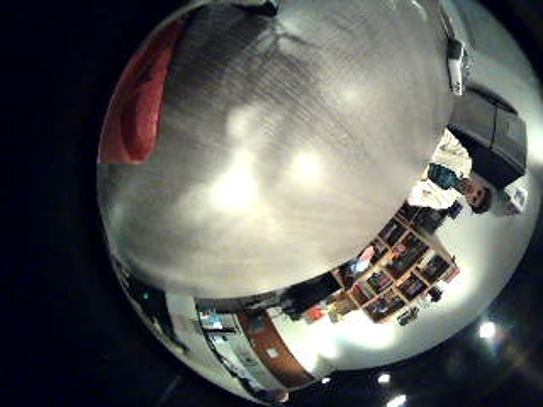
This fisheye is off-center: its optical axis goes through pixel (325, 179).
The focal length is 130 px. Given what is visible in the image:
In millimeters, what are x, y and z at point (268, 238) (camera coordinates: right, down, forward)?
(-65, 67, 130)

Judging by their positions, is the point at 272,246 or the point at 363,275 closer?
the point at 272,246

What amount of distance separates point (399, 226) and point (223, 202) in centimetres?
211.7

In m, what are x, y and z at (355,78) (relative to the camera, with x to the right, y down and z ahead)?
(0.026, -0.087, 0.091)

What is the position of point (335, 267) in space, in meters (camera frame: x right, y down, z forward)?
(0.030, 0.277, 0.352)

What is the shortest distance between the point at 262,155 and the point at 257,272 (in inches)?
7.17

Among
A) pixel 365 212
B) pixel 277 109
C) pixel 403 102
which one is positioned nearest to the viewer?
pixel 277 109

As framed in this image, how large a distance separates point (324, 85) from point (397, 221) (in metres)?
2.01

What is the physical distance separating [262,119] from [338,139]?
0.07 meters

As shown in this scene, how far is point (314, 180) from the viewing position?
0.12m

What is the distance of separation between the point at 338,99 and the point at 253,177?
0.302 ft

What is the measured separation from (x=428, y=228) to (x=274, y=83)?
6.322ft

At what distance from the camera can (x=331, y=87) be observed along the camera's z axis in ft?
0.28

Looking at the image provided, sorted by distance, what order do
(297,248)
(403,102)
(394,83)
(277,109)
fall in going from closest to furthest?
1. (277,109)
2. (394,83)
3. (403,102)
4. (297,248)

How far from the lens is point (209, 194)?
7.3 cm

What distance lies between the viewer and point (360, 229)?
27.8 centimetres

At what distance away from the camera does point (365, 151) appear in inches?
5.76

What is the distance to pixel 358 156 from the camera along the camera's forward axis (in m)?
0.14

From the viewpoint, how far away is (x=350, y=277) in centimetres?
130.5

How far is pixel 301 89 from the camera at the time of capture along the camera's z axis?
0.248 ft

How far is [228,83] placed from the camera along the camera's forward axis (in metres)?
0.05

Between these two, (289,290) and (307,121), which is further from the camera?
(289,290)

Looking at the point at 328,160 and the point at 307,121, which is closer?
the point at 307,121
